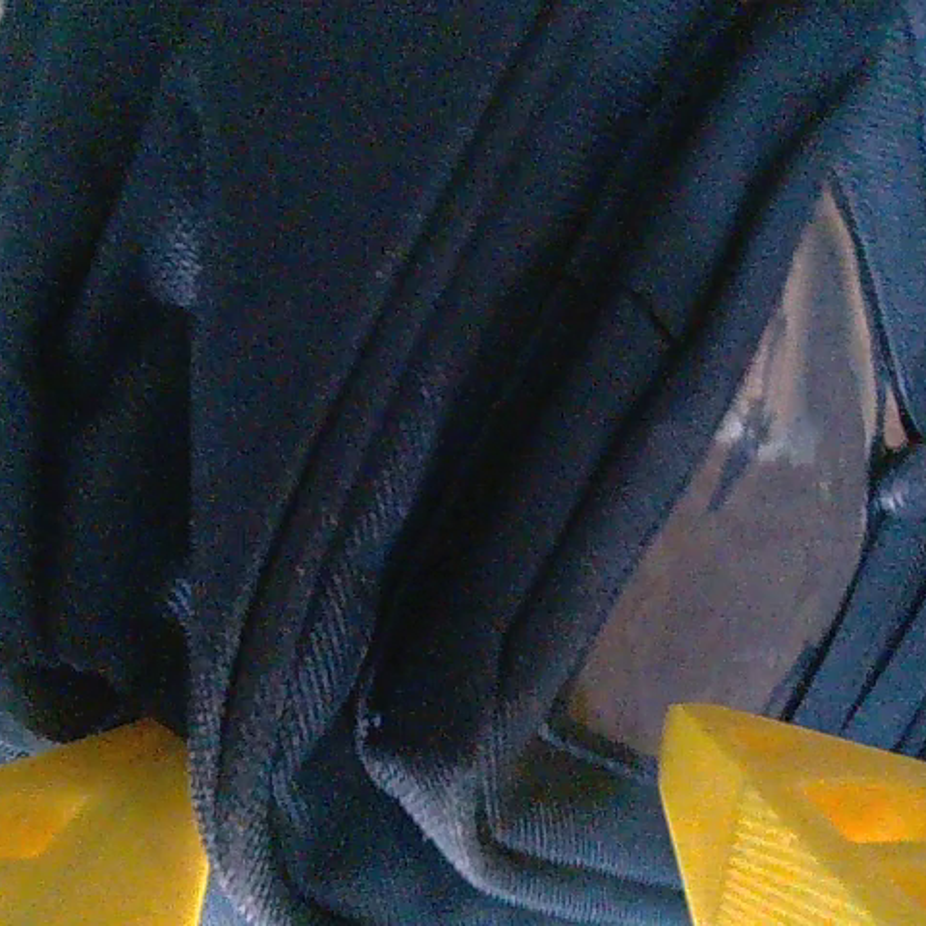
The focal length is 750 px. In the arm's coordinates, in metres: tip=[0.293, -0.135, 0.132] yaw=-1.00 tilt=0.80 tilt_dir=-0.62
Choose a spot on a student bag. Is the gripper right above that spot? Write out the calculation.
Student bag: at (384, 386)
Where the gripper would land: (443, 739)
Gap right in the image: about -0.015 m
Gap up in the image: about 0.045 m
Image right, in the arm's axes = (cos(yaw), sin(yaw)) = (cos(-1.00), sin(-1.00)) = (0.540, -0.841)
Image up, in the arm's axes = (-sin(yaw), cos(yaw)) = (0.841, 0.540)
Move = gap right * image right + gap up * image up = -0.015 * (0.540, -0.841) + 0.045 * (0.841, 0.540) = (0.030, 0.037) m
Goal = tip + move = (0.293, -0.135) + (0.030, 0.037) = (0.323, -0.098) m
Distance to move = sqrt(0.030^2 + 0.037^2) = 0.048 m
Lined up (within 0.02 m)? 0.048 >= 0.02, so no
